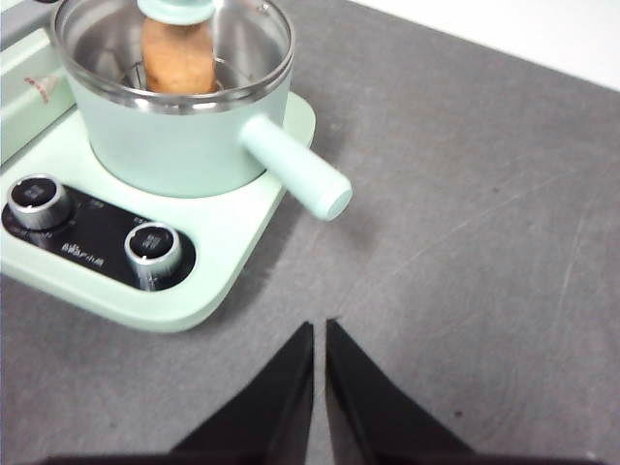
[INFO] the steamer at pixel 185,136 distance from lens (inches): 11.1
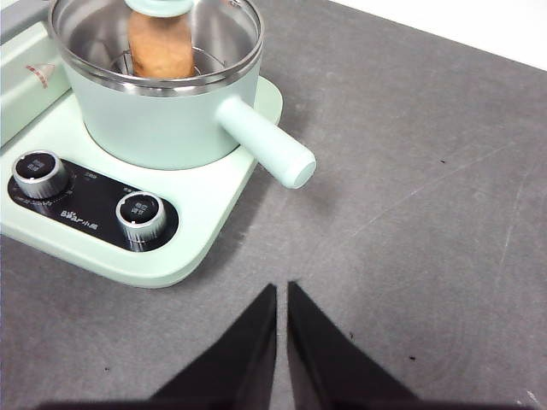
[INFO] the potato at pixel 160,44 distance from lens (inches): 11.7
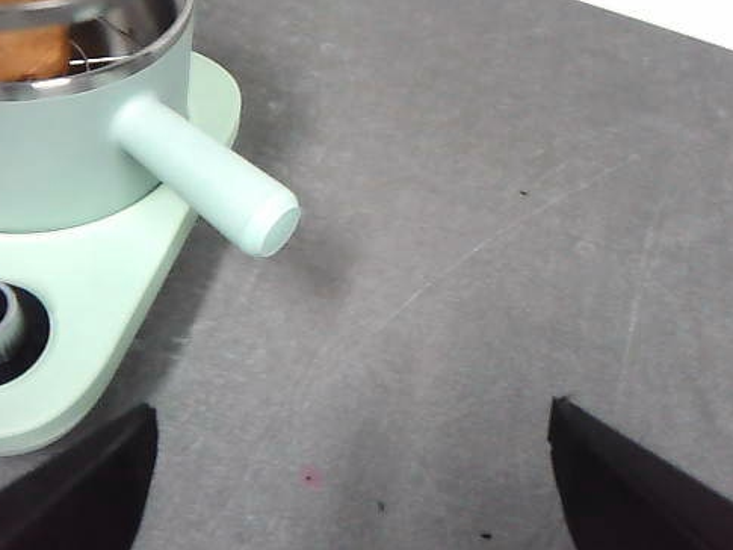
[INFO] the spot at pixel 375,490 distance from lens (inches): 13.2
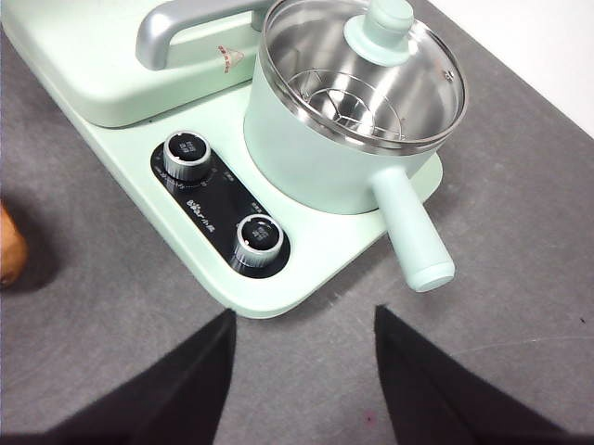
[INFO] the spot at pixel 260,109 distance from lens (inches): 12.1
